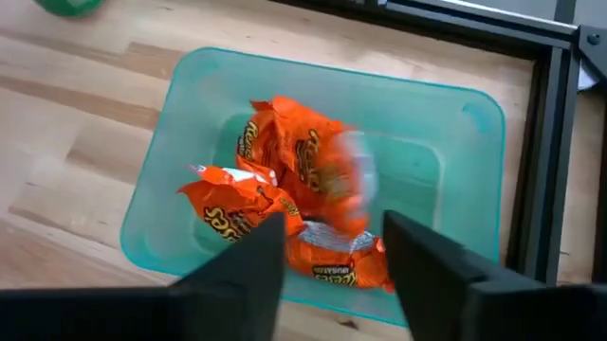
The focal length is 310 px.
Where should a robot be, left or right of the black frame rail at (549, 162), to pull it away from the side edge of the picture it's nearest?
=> left
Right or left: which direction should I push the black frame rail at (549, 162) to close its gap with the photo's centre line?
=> left
